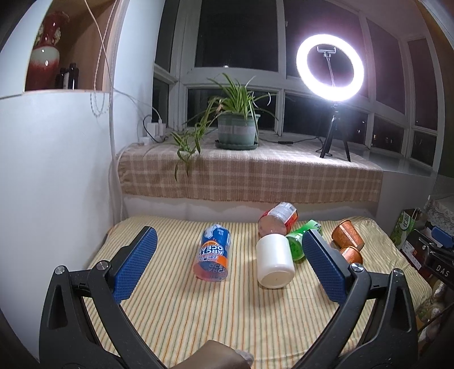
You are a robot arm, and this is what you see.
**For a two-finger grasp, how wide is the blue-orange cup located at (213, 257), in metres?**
0.055 m

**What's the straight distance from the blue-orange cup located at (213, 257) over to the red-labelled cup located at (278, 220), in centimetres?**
18.0 cm

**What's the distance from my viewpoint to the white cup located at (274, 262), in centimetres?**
27.4 cm

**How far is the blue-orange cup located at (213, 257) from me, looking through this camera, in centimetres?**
29.4 cm

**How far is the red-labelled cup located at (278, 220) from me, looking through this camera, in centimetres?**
39.2 cm

